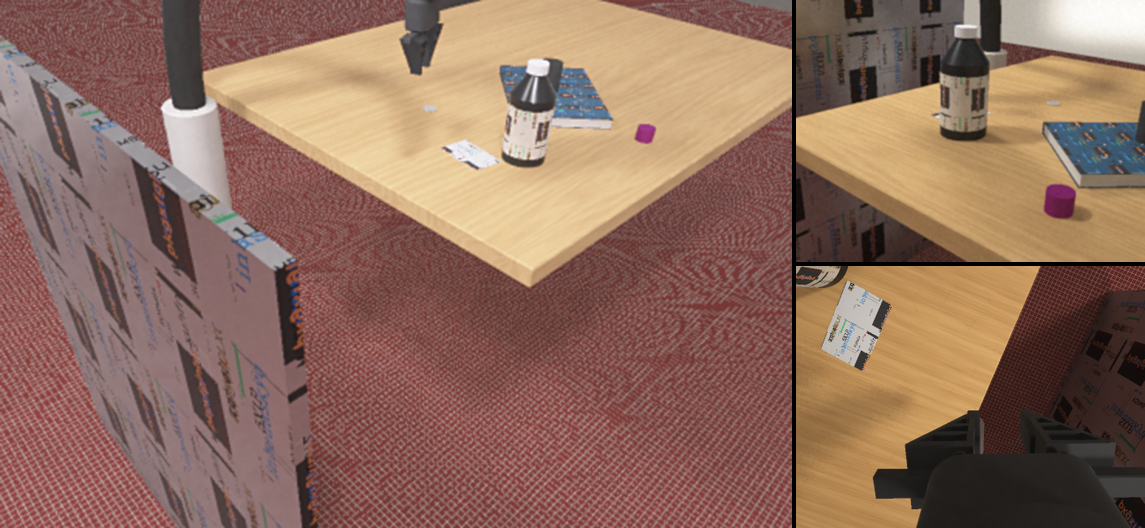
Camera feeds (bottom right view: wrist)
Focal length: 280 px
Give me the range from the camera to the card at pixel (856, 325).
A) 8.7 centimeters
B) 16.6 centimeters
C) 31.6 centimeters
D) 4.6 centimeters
C) 31.6 centimeters
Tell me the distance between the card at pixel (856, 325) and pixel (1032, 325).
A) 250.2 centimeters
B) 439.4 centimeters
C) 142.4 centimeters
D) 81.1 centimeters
D) 81.1 centimeters
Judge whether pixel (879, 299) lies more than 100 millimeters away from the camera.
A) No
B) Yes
B) Yes
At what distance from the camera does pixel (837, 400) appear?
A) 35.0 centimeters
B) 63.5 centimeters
A) 35.0 centimeters
